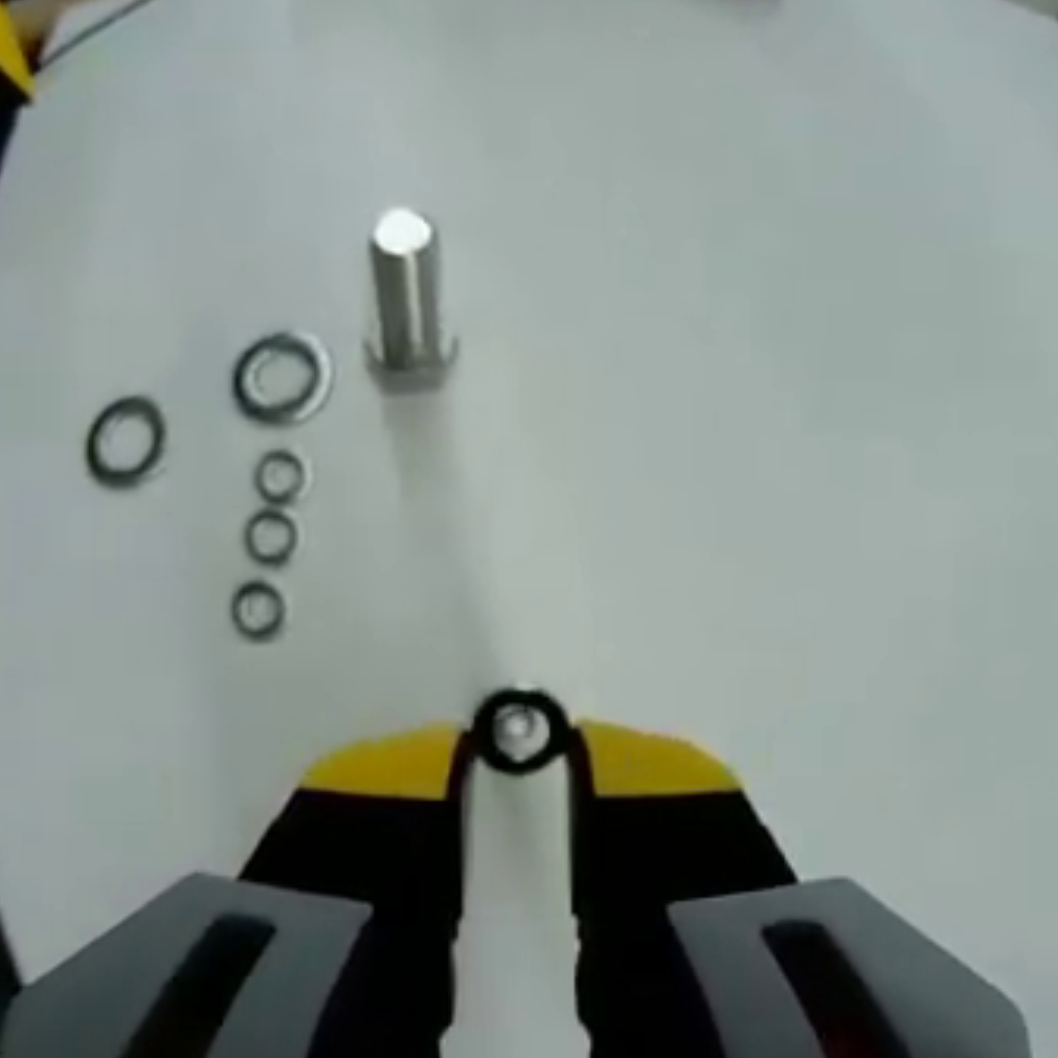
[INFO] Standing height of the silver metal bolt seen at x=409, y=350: 6.8 cm
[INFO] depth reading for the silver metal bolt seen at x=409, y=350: 21.3 cm
